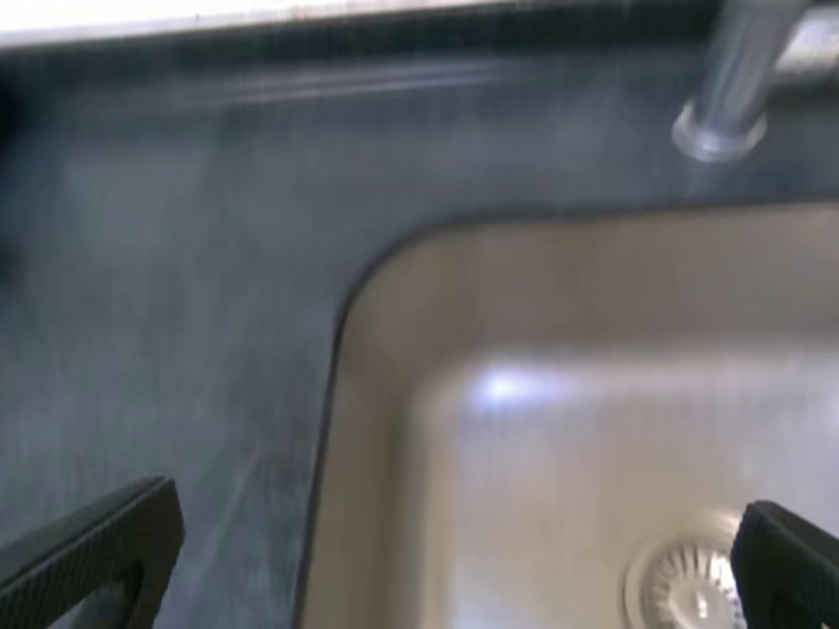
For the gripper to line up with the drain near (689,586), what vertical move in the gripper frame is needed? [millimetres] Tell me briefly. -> Approximately 252 millimeters down.
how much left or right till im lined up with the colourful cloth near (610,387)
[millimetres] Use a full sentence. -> I can't tell, because I don't see any colourful cloth.
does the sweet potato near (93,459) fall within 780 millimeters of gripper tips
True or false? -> The camera can't see the sweet potato from here.
